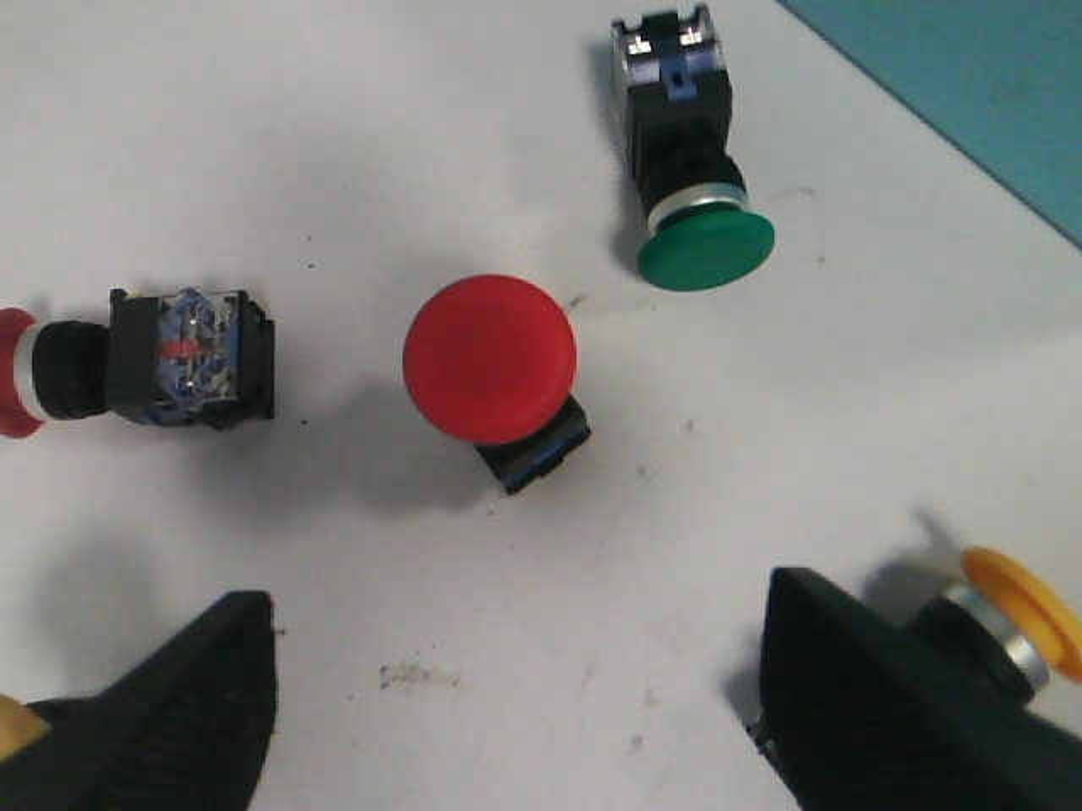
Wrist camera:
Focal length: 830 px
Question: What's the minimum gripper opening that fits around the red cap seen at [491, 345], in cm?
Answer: Roughly 3.7cm.

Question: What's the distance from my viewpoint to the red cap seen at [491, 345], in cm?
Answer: It's roughly 17.9cm from the lens.

